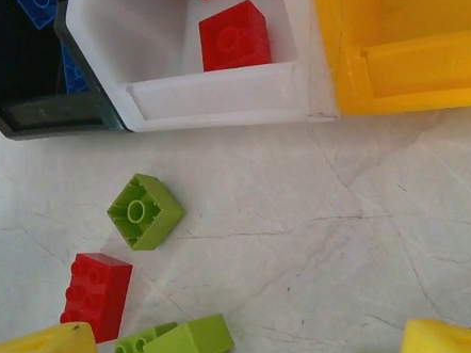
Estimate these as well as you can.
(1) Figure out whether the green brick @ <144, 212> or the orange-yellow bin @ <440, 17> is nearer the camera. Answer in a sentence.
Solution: The nearer to the camera, of the orange-yellow bin @ <440, 17> and the green brick @ <144, 212>, is the orange-yellow bin.
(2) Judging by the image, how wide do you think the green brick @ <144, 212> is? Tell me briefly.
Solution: Edge to edge, the green brick @ <144, 212> spans 3.7 cm.
